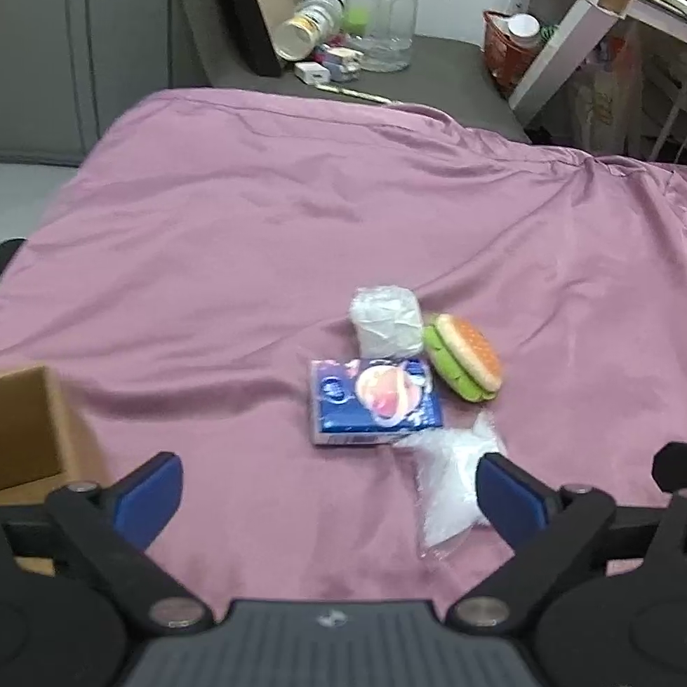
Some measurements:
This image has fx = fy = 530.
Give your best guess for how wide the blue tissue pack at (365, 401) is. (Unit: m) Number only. 0.075
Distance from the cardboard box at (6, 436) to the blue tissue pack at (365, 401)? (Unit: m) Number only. 0.196
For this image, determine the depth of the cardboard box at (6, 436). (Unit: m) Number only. 0.218
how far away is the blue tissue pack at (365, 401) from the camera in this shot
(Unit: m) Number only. 0.298
